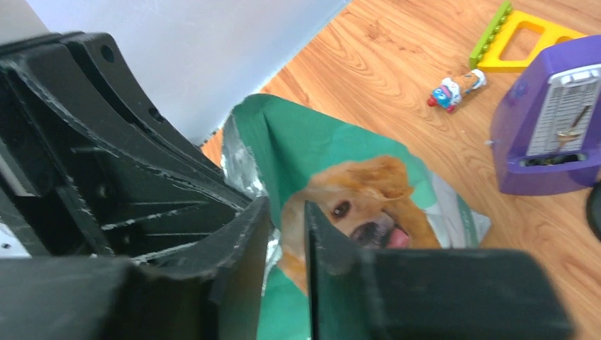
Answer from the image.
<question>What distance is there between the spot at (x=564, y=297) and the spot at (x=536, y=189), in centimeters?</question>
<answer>~12 cm</answer>
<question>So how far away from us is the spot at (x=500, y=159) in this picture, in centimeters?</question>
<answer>~37 cm</answer>
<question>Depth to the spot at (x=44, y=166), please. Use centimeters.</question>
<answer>~11 cm</answer>
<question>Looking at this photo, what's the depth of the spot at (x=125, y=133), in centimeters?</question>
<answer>~13 cm</answer>
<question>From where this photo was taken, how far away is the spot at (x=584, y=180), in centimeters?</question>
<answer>~33 cm</answer>
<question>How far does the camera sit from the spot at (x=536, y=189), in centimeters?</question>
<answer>~35 cm</answer>
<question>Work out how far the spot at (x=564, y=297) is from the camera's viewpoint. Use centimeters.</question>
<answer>~33 cm</answer>
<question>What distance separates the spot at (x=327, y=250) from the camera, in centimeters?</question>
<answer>~8 cm</answer>
